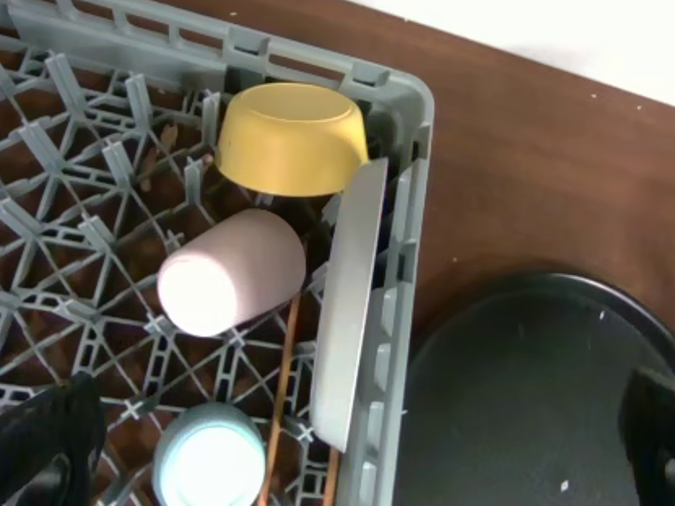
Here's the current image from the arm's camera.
What depth does the camera see the bowl at (291,139) at?

I'd say 364 millimeters.

At which pixel can you see a pink cup, and how far away, in millimetres?

(231,272), 331 millimeters

